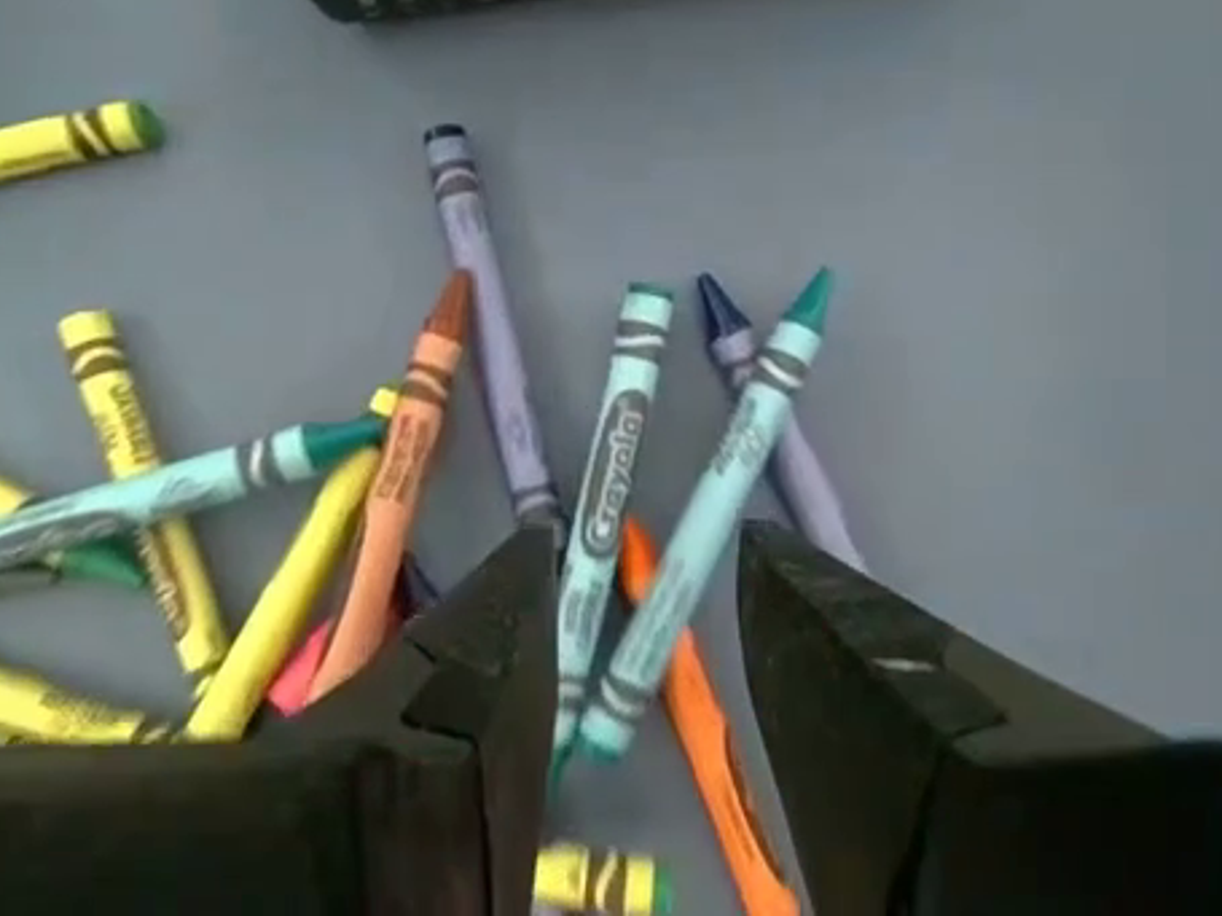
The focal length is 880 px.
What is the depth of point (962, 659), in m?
0.070
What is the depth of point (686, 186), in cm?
16.5
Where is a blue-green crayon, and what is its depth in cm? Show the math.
Location: (788, 353)
Edges: (594, 757), (828, 270)
Size in pixels = √((828 - 594)² + (757 - 270)²) = 540 px
True size ≈ 9.4 cm
Depth = focal length × true size / size in pixels = 880 × 9.4 / 540 = 15.3 cm
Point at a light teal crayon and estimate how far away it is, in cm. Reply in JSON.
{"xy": [645, 315], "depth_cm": 15.8}
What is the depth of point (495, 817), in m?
0.066
